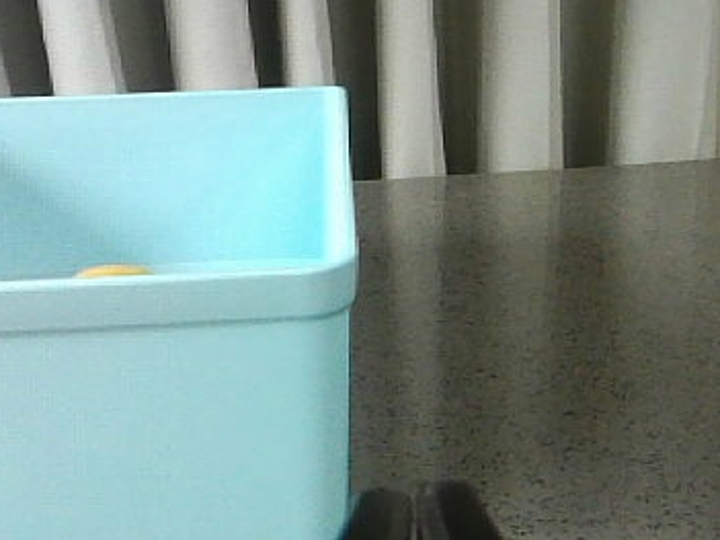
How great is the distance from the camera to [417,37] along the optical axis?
731 mm

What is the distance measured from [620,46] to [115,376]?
0.557 meters

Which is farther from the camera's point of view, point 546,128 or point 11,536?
point 546,128

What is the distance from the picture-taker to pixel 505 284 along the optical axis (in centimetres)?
54.6

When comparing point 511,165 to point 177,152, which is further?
point 511,165

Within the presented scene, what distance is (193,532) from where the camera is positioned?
1.015 feet

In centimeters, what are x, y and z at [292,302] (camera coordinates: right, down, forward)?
(-1.8, 0.9, 27.7)

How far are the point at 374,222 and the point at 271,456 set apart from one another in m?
0.379

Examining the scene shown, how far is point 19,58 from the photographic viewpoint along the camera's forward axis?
78.0cm

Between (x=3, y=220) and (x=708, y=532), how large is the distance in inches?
16.95

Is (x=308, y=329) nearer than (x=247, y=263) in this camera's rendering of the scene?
Yes

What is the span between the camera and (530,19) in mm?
721

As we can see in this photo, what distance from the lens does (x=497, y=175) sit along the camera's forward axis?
755 mm

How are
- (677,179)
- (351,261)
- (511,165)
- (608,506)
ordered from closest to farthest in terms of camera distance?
(351,261) → (608,506) → (677,179) → (511,165)

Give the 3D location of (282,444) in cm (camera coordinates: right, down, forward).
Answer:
(-2.3, 5.1, 29.7)

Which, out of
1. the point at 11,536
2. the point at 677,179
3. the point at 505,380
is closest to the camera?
the point at 11,536

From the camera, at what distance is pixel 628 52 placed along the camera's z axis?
73.5cm

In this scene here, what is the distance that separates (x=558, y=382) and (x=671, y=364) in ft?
0.178

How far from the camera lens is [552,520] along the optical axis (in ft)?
1.097

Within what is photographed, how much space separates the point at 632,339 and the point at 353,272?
0.230 meters

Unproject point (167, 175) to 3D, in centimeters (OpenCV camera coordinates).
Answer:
(-10.9, -5.3, 58.4)

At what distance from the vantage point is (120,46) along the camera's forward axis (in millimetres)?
749

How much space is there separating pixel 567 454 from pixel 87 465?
175mm
